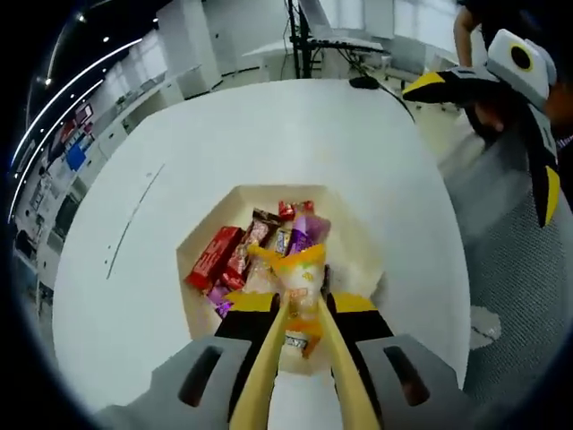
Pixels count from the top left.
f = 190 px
From where the camera stands, is the cream hexagonal tray near (x=199, y=240) or the yellow-orange snack packet near (x=302, y=276) closer? Use a full sentence.
In the depth comparison of the cream hexagonal tray near (x=199, y=240) and the yellow-orange snack packet near (x=302, y=276), the closer one is the yellow-orange snack packet.
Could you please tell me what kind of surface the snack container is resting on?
It is resting on a white tabletop.
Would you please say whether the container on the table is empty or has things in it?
It has several wrapped snacks in it.
I'm wondering how far the white table near (x=269, y=134) is from the yellow-orange snack packet near (x=302, y=276). Measure in cm. Roughly is fine. Use a full sentence.
The straight-line distance between the yellow-orange snack packet near (x=302, y=276) and the white table near (x=269, y=134) is 30 cm.
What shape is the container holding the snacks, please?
Polygonal, roughly hexagonal
What distance separates the white table near (x=269, y=134) from the camera in cm? Roughly is fine. Use a full sentence.
The estimated depth of the white table near (x=269, y=134) from the camera is 35 cm.
